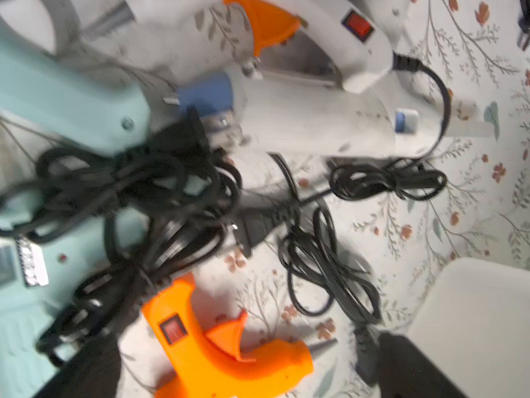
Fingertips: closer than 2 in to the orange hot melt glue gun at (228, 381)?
No.
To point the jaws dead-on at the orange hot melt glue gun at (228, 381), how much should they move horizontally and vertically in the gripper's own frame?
Left: 0.3 in; down: 4.2 in.
